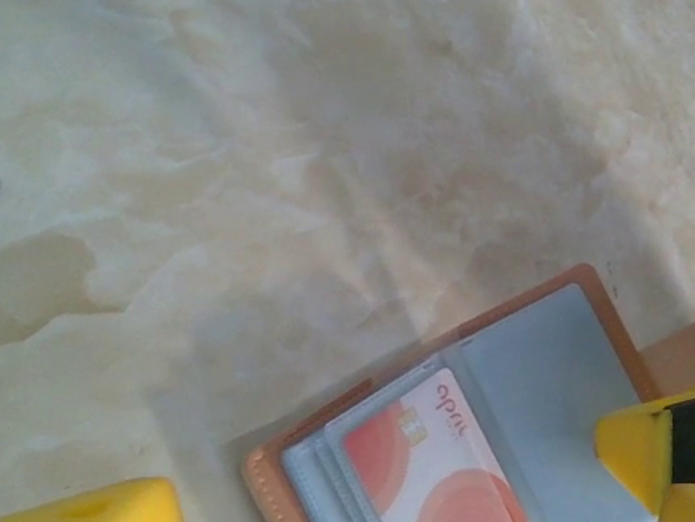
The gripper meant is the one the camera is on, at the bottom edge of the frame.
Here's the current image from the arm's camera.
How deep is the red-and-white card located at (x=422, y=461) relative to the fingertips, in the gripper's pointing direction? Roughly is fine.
4 inches.
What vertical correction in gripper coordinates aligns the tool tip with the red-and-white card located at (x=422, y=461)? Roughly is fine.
3 inches down.
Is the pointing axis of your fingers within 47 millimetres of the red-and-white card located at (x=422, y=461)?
No.
